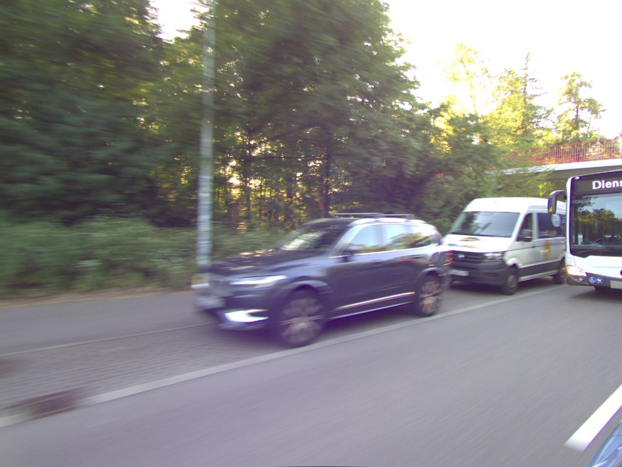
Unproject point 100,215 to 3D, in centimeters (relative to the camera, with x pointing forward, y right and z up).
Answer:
(930, -495, 42)

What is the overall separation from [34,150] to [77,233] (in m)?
1.91

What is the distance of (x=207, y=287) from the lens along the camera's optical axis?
18.0 feet

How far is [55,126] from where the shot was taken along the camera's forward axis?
876 centimetres

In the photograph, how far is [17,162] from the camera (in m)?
8.58

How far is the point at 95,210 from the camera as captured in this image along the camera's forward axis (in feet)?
29.6

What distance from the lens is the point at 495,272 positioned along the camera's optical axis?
9.25 meters

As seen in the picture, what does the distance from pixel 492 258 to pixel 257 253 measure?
644cm

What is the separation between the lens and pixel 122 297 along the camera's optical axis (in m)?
7.49

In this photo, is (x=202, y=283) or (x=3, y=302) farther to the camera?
(x=3, y=302)

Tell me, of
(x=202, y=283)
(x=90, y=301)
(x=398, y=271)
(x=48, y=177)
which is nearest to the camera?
(x=202, y=283)

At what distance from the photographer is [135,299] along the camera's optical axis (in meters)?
7.50

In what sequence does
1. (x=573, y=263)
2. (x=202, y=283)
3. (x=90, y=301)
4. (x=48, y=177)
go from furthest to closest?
(x=573, y=263), (x=48, y=177), (x=90, y=301), (x=202, y=283)

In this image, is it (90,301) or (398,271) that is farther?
(90,301)

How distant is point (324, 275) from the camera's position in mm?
5420

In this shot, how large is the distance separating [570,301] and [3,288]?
11.3m

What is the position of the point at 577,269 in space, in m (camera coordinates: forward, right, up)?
(9.29, 6.58, -0.86)

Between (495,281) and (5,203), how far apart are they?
11.5 m

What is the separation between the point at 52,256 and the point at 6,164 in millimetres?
2345

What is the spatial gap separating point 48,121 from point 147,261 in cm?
406

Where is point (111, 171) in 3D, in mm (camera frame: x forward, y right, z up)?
(9217, -4679, 1392)

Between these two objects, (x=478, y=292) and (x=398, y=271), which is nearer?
(x=398, y=271)

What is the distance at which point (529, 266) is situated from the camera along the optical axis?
33.3 ft
